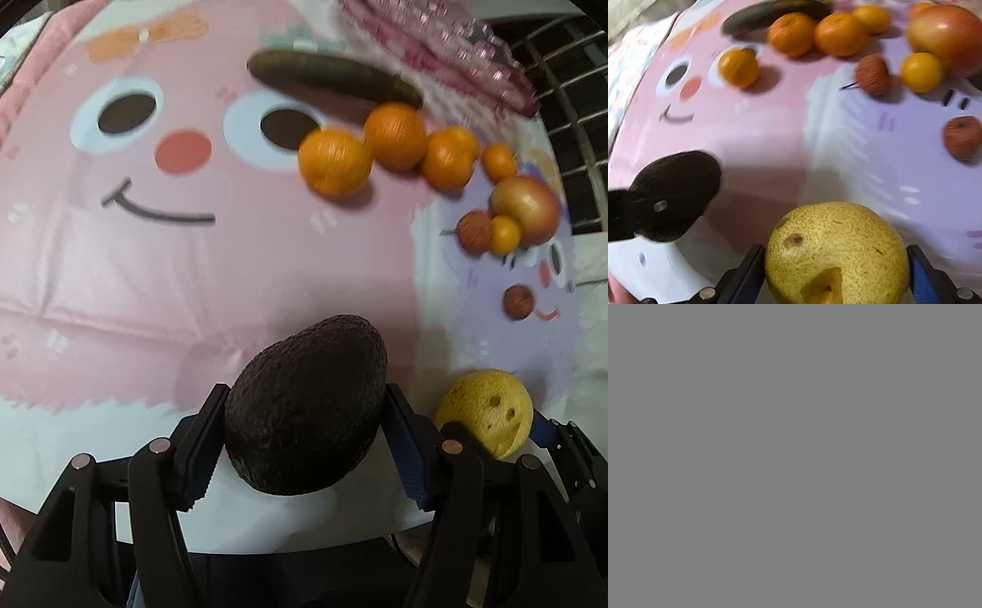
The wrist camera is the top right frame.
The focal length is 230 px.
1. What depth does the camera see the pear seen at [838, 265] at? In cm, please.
Around 8.0 cm
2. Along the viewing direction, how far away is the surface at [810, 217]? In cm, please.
Around 9.6 cm
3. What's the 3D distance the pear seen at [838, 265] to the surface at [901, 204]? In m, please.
Around 0.086 m
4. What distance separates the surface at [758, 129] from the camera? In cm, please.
Around 20.2 cm
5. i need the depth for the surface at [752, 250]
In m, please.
Around 0.103 m
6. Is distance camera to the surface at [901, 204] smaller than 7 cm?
No
